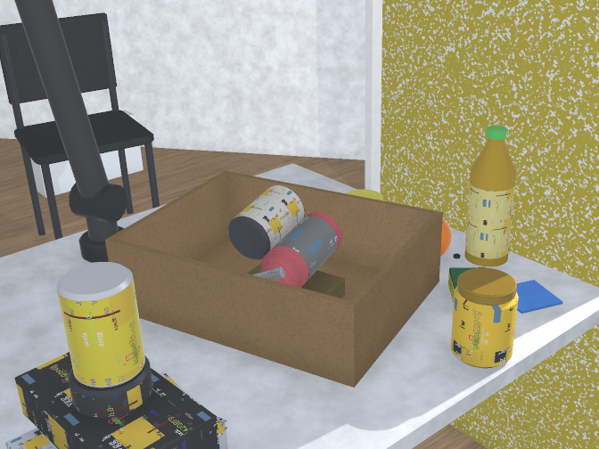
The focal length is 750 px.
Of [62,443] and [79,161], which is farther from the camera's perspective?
[79,161]

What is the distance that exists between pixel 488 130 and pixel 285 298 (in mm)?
436

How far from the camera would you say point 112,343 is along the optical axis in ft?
2.418

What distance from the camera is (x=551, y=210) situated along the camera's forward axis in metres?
1.518

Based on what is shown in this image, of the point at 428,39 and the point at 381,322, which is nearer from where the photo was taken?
the point at 381,322

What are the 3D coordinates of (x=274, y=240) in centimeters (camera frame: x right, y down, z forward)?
(-3.7, 2.3, 109.7)

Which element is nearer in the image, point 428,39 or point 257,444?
point 257,444

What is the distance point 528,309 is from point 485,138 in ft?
1.949

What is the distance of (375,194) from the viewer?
1254mm

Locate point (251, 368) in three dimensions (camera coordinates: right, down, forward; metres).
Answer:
(-0.063, 0.190, 0.989)

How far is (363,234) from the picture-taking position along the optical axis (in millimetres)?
1204

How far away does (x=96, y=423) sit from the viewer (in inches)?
30.06

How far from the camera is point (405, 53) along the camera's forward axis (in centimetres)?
169.9

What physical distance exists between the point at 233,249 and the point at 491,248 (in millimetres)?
431

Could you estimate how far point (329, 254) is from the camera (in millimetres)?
1131

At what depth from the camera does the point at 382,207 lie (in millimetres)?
1165

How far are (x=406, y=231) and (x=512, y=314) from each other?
26.1 centimetres

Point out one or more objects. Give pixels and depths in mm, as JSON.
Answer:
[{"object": "bottle", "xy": [490, 202], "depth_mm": 1166}, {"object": "can", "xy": [266, 222], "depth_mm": 1089}, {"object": "jar", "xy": [484, 317], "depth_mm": 934}]
